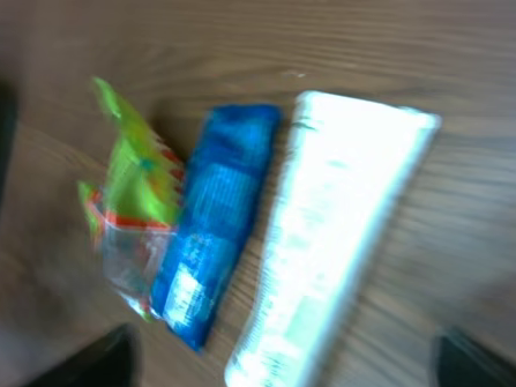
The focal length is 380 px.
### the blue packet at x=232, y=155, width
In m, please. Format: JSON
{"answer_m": 0.047}

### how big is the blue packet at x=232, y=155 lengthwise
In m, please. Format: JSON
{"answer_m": 0.172}

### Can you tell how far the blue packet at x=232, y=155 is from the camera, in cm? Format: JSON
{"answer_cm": 24.9}

